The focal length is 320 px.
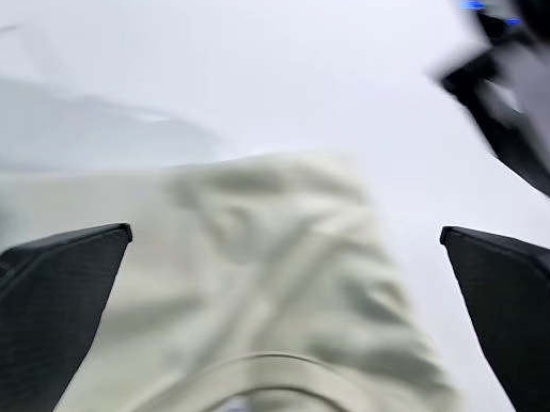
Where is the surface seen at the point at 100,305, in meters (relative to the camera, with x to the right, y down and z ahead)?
(-0.045, 0.026, 0.086)

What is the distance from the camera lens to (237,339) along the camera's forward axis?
18.3 cm

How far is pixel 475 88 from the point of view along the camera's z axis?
0.162m

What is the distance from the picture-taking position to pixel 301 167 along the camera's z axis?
0.865ft

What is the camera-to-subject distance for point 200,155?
0.235 m

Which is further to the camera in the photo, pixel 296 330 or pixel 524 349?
pixel 296 330

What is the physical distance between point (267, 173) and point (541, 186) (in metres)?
0.165

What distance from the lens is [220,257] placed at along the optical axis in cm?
20.3

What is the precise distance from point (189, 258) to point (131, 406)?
0.253ft

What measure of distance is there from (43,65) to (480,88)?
0.901 feet

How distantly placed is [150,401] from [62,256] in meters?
0.122

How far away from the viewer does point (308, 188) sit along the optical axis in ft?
0.832

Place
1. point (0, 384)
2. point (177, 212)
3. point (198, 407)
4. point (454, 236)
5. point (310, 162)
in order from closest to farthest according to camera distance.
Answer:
point (0, 384), point (454, 236), point (198, 407), point (177, 212), point (310, 162)

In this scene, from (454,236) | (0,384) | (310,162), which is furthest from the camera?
(310,162)

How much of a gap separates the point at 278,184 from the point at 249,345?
115 mm

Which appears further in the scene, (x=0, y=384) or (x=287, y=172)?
(x=287, y=172)

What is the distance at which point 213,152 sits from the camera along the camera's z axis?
0.240m

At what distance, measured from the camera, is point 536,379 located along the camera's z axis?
0.194 feet

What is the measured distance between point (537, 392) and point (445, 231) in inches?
1.89

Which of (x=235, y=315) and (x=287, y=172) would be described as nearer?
(x=235, y=315)

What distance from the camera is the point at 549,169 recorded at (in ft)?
0.478

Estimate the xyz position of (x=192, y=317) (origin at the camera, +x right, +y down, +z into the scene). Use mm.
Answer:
(-46, 62, 182)

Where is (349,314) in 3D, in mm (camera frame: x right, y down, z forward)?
(50, 72, 212)
